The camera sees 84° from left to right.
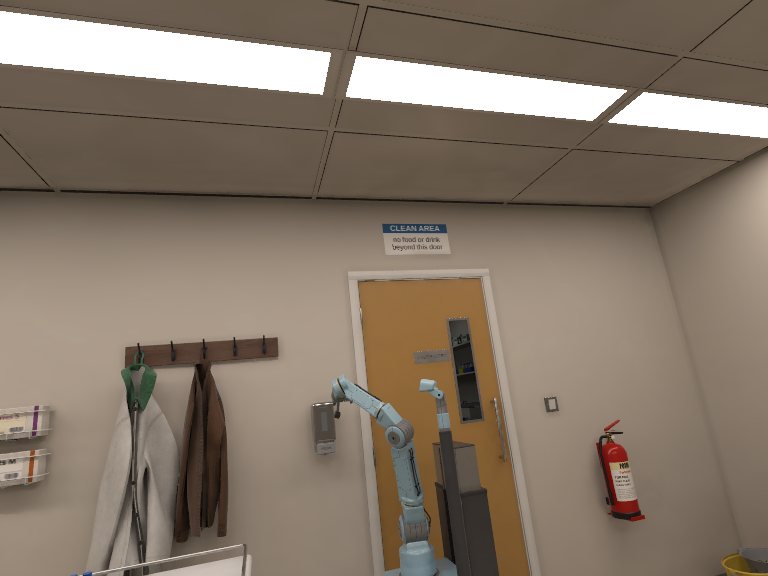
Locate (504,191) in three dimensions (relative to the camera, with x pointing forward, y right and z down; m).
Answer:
(2.663, 0.751, -0.601)

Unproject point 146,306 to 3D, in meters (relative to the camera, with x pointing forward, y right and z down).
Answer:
(2.107, -1.170, 0.091)

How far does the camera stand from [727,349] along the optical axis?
8.894ft

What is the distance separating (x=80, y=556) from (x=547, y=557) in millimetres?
2244

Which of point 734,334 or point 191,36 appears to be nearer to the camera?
point 191,36

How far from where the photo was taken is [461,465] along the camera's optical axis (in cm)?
178.4

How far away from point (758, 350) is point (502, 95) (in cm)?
223.4

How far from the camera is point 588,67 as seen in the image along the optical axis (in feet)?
5.455

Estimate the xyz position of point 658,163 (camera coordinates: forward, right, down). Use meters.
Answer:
(2.515, 1.615, -0.732)

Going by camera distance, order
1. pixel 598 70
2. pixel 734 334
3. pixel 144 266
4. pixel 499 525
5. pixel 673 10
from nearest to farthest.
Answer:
pixel 673 10, pixel 598 70, pixel 144 266, pixel 499 525, pixel 734 334

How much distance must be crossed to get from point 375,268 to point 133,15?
1.572m

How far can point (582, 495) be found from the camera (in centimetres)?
246.5

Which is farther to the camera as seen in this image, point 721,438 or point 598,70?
point 721,438

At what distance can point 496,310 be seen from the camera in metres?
2.633

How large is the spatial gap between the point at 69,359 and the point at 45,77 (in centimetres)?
120.1

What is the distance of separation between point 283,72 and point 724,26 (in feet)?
5.202

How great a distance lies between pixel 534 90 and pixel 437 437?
1754 mm

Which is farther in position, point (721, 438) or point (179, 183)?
point (721, 438)

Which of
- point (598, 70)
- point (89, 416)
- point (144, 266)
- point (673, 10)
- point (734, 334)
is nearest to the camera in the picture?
point (673, 10)

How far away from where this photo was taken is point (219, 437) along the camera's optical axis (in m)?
1.903

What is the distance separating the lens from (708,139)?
2306mm

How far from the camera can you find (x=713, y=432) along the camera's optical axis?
2811 millimetres

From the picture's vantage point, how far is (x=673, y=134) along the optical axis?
7.275 feet
